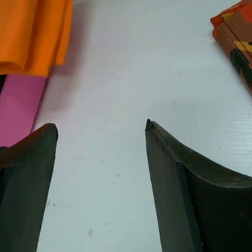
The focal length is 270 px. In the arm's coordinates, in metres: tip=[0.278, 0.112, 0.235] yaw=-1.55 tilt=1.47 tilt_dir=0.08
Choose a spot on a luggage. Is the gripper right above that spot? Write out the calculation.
Luggage: at (12, 119)
Spot straight below the gripper: (200, 197)
Error right in the image ≈ -0.266 m
Error up in the image ≈ 0.142 m
Image right, in the arm's axes = (cos(yaw), sin(yaw)) = (cos(-1.55), sin(-1.55)) = (0.021, -1.000)
Image up, in the arm's axes = (-sin(yaw), cos(yaw)) = (1.000, 0.021)
Move = error right × image right + error up × image up = -0.266 × (0.021, -1.000) + 0.142 × (1.000, 0.021) = (0.136, 0.269) m
New position = tip + move = (0.278, 0.112) + (0.136, 0.269) = (0.414, 0.381) m
Length of the move = √(0.136² + 0.269²) = 0.301 m
Lined up (within 0.02 m)? 0.301 ≥ 0.02, so no
